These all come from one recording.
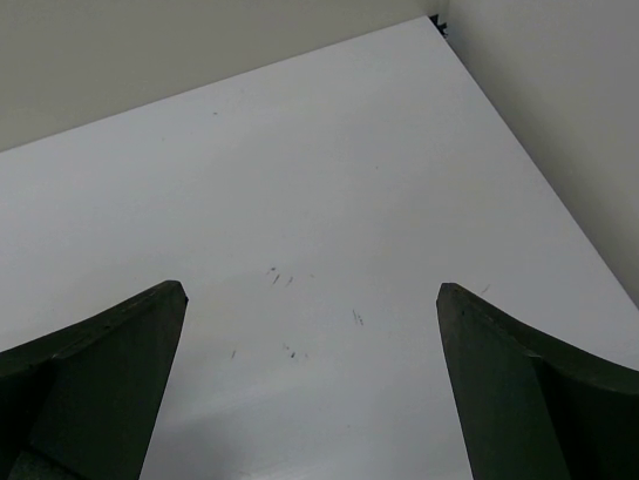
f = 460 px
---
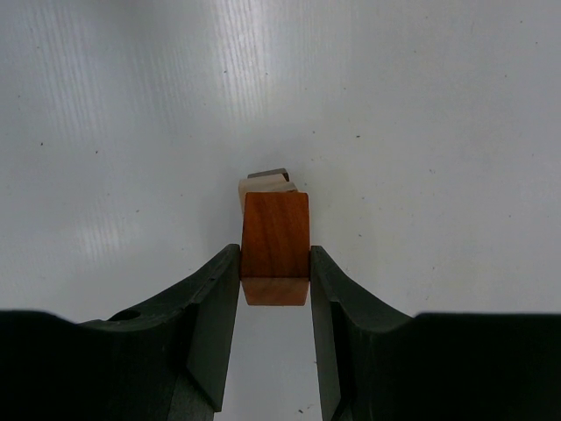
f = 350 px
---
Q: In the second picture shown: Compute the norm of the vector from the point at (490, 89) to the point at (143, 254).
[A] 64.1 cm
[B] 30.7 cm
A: B
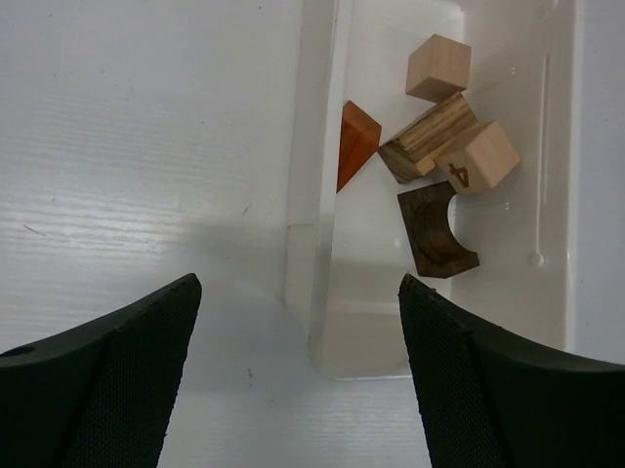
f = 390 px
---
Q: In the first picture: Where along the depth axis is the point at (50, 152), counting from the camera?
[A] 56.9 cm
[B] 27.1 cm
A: A
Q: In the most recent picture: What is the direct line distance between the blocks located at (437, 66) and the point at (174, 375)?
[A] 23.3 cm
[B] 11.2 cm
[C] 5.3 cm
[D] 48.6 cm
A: A
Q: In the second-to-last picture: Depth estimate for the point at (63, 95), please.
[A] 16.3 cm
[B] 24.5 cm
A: B
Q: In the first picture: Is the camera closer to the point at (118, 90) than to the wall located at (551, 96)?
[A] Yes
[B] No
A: B
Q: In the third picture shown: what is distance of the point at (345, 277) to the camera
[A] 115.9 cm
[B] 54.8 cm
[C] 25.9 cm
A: C
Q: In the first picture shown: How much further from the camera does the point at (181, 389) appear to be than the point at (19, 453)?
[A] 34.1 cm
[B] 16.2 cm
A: A
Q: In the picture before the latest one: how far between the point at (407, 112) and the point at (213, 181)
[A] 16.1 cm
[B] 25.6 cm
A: A
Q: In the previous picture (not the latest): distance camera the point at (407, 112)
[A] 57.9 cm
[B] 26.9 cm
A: B
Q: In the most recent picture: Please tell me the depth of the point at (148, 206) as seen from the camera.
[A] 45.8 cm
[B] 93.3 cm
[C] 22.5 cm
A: C
